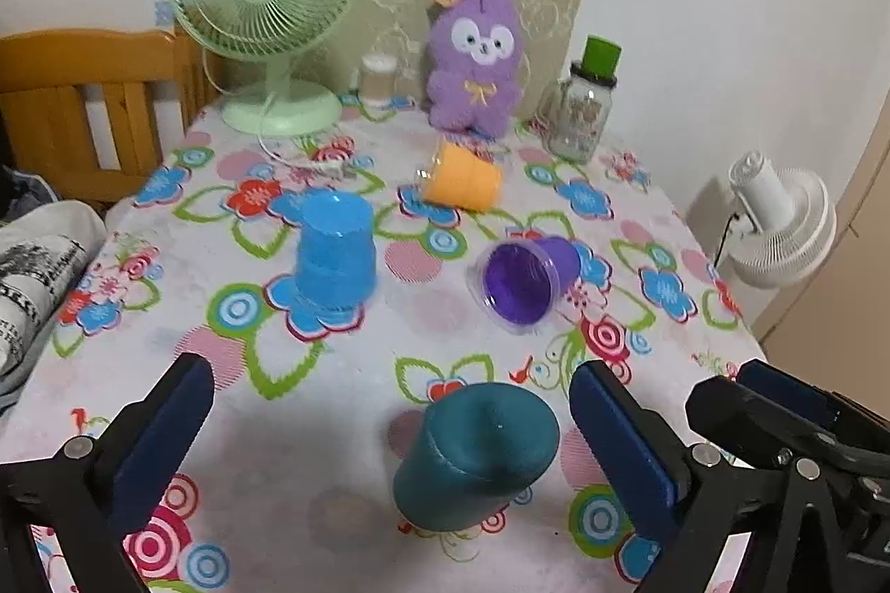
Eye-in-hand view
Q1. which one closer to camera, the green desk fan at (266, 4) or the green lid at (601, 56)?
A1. the green desk fan

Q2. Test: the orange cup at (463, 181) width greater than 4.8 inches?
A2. no

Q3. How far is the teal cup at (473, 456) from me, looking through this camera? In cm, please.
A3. 15 centimeters

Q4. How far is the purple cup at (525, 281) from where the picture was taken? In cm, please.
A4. 38 centimeters

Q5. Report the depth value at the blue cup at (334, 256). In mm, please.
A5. 305 millimeters

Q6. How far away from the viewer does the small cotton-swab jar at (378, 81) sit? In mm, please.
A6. 624 millimeters

